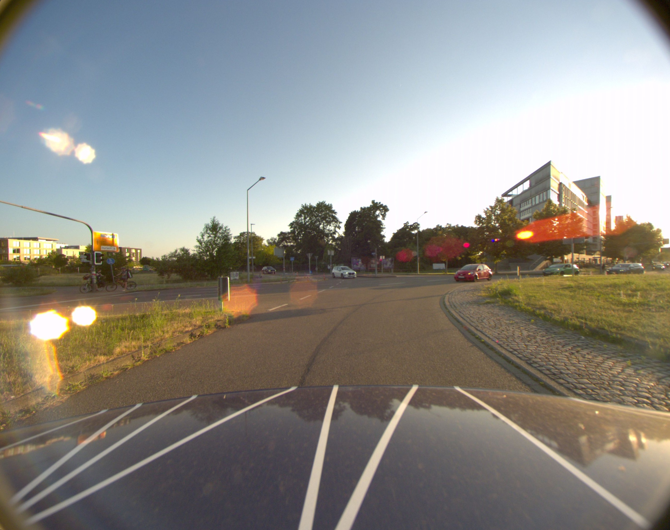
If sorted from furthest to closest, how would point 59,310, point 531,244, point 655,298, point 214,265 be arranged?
point 531,244 → point 214,265 → point 59,310 → point 655,298

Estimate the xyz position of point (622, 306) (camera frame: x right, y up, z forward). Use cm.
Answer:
(807, -108, 663)

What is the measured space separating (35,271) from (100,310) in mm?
26962

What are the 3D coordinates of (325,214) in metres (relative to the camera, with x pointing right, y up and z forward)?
(-2.99, 14.44, 64.00)

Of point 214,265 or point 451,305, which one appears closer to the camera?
point 451,305

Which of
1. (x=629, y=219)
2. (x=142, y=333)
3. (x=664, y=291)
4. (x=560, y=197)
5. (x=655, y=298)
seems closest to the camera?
(x=142, y=333)

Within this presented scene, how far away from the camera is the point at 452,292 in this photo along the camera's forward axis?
42.5ft

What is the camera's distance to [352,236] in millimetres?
53229

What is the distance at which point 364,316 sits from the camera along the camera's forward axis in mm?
7563

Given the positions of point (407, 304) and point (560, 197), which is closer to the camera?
point (407, 304)

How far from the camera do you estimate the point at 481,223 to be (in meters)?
44.1

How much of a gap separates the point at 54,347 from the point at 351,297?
32.7 feet

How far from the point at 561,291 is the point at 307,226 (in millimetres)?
56706

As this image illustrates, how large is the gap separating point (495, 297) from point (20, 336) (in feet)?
47.2

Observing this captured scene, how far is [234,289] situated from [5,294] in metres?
15.9

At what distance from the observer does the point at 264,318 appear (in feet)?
25.3

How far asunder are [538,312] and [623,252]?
61.9 m

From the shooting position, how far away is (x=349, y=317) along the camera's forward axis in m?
7.60

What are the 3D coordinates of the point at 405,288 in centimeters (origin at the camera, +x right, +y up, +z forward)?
(456, -141, 1555)

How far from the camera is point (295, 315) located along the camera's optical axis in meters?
8.03

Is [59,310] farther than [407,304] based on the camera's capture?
Yes

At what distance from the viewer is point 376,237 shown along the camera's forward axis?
156ft

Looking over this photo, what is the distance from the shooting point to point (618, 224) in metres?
51.9
